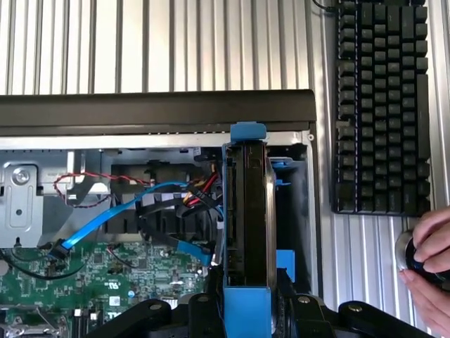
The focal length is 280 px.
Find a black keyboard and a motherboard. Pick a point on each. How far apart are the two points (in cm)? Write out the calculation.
Black keyboard: pixel (382, 167), depth ~ 35.4 cm
Motherboard: pixel (136, 272), depth ~ 35.8 cm
Difference in the image plane ~ 34.6 cm
Depth difference = 35.8 - 35.4 = 0.4 cm
Total distance = sqrt(difference in the image plane**2 + depth difference**2) = sqrt(34.6**2 + 0.4**2) = 34.6 cm
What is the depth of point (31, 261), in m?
0.36
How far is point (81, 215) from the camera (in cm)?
36.1
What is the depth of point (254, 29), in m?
0.41
